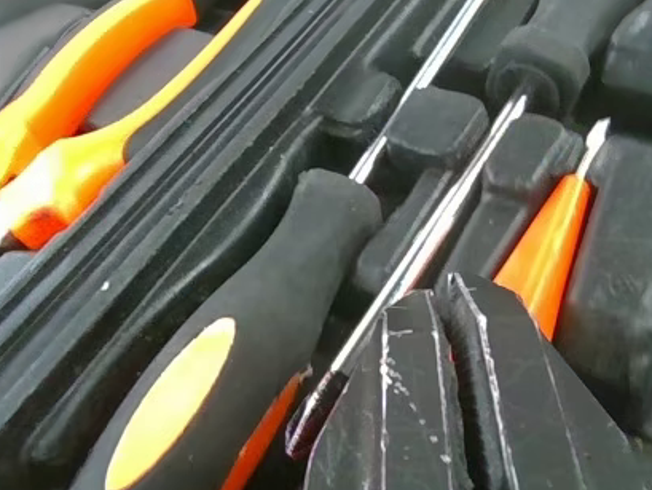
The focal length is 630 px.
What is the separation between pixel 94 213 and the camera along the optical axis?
0.12 metres

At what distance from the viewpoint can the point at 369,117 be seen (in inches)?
5.39

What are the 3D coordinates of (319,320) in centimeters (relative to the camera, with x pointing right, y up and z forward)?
(-0.1, -1.3, 11.1)

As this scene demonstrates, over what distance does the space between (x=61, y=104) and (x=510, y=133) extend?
4.24 inches

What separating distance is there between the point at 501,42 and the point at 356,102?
38 mm

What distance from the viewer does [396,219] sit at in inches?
4.83

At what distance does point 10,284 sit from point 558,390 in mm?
95

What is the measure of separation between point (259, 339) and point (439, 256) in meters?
0.04

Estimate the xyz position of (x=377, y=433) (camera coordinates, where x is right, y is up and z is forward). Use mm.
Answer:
(5, -19, 62)

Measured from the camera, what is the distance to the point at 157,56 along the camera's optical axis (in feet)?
0.57

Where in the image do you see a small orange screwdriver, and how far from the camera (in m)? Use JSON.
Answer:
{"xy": [545, 246], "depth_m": 0.108}

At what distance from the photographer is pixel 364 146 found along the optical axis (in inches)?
5.39

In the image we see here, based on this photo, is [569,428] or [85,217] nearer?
[569,428]

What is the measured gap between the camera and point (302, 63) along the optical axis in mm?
142

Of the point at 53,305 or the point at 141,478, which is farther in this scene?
the point at 53,305

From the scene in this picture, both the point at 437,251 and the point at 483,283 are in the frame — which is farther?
the point at 437,251

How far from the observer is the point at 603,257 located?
0.10 metres

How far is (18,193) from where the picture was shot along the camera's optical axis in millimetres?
139
